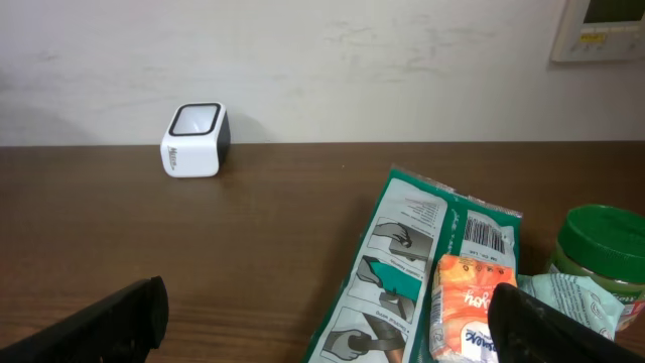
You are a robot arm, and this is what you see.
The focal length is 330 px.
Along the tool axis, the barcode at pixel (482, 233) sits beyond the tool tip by 18.4 centimeters.
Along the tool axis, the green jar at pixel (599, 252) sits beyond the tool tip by 11.9 centimeters.
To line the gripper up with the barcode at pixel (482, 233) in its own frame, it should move 15.0 centimeters to the right and 9.9 centimeters down.
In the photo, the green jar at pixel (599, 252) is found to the right of the gripper.
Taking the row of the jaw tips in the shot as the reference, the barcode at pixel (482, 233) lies above it.
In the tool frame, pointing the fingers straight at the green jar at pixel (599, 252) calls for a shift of 19.9 centimeters to the right and 7.2 centimeters down.
